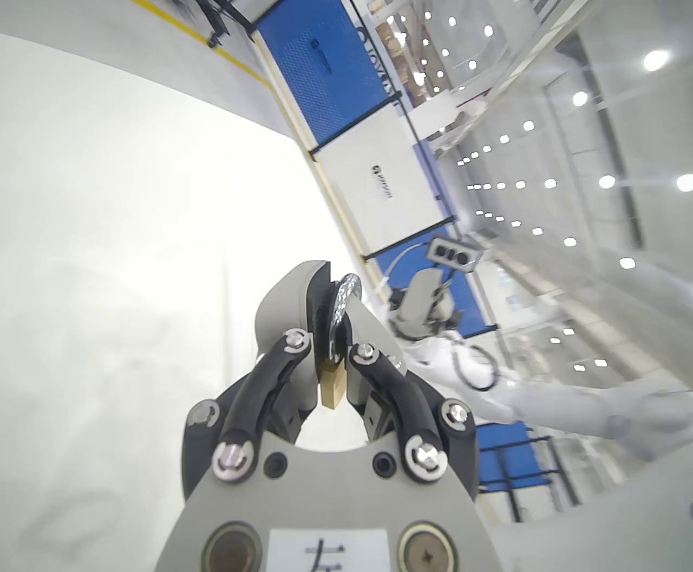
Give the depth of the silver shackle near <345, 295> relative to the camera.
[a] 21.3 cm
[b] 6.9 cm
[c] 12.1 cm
c
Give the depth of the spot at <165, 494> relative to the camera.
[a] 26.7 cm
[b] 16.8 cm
b
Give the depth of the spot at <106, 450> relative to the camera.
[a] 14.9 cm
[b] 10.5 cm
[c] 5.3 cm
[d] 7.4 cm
a
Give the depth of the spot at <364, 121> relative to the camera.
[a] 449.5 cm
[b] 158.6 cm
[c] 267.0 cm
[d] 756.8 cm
c
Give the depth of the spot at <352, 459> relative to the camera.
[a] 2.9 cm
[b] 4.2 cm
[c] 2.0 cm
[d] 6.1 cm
d
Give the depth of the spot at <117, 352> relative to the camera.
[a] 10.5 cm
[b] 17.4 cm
b
